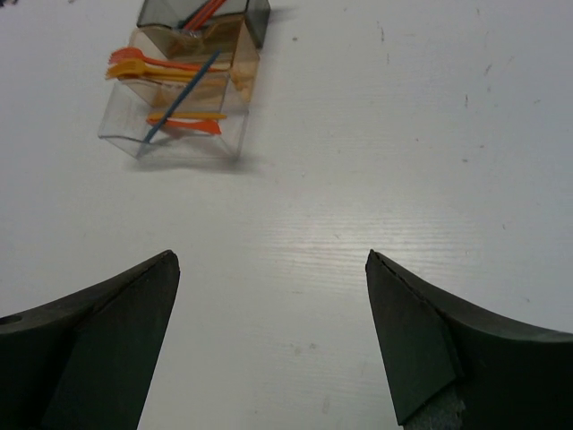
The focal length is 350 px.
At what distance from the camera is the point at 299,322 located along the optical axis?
34.3cm

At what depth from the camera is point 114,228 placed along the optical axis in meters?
0.445

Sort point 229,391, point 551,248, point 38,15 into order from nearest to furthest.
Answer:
point 551,248
point 229,391
point 38,15

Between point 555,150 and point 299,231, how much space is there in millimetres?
255

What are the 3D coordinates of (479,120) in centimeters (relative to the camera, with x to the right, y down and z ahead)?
(19.6, -10.1, 35.3)

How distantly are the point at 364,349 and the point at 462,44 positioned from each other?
13.49 inches

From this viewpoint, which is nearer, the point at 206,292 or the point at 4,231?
the point at 206,292

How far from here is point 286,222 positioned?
379mm

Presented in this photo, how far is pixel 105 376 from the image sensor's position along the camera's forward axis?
90 millimetres

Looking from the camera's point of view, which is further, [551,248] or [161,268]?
[551,248]

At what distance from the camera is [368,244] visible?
347mm

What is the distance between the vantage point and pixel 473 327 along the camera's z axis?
7.1cm

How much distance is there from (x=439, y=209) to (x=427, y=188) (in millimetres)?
24

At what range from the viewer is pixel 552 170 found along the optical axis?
319mm

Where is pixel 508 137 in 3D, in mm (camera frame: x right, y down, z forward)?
(217, -81, 339)

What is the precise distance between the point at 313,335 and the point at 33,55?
0.681 meters

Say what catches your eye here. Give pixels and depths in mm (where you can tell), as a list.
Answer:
- dark blue stick [184, 93]: 404 mm
- bins [190, 133]

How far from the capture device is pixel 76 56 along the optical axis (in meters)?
0.577
